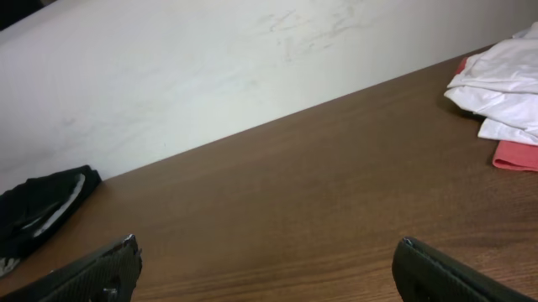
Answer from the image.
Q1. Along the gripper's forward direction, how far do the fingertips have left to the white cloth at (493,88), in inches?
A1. That'd be 11 inches.

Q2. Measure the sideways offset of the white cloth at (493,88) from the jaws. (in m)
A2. For the white cloth at (493,88): 0.30 metres right.

